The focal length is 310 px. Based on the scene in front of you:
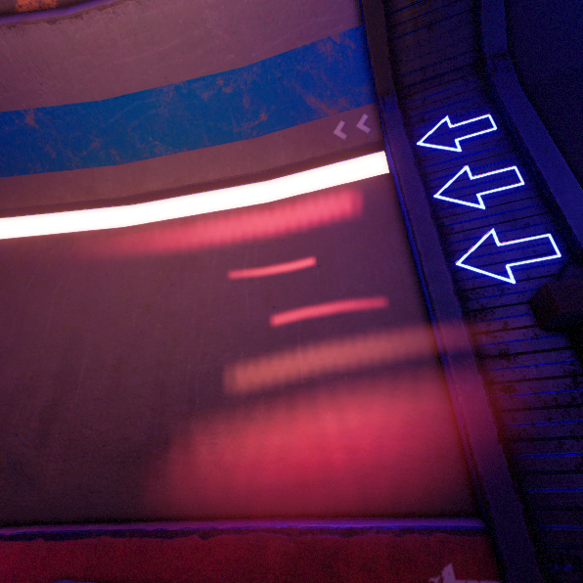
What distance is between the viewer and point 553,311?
12.8ft

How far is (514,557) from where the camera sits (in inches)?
136

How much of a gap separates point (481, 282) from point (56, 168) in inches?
412

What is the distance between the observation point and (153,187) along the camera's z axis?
817 cm

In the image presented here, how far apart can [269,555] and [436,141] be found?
7.59 m

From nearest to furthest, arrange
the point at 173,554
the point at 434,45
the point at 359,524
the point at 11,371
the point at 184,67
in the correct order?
the point at 359,524, the point at 173,554, the point at 434,45, the point at 11,371, the point at 184,67

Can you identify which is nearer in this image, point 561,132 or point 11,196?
point 561,132

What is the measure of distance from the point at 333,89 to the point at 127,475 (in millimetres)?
9019

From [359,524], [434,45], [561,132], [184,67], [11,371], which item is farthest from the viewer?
[184,67]

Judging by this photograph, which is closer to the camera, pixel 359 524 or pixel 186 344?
pixel 359 524

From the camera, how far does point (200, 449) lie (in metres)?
5.61

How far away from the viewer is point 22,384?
6.71 metres

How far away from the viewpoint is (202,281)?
279 inches

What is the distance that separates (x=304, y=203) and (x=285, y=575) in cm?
656

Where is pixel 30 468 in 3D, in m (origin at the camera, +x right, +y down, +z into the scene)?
(-4.88, 3.30, 6.00)

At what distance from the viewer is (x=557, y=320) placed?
12.9 ft

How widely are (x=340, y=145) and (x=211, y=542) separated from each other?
7830mm

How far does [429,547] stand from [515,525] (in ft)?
3.34

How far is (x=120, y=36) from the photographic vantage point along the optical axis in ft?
23.0

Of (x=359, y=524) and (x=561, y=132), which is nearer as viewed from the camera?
(x=359, y=524)

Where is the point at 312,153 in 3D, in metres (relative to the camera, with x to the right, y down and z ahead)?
(0.51, -3.31, 7.40)

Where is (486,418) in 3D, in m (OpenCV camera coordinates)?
(2.51, 1.62, 4.01)

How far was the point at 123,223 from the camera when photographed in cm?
874
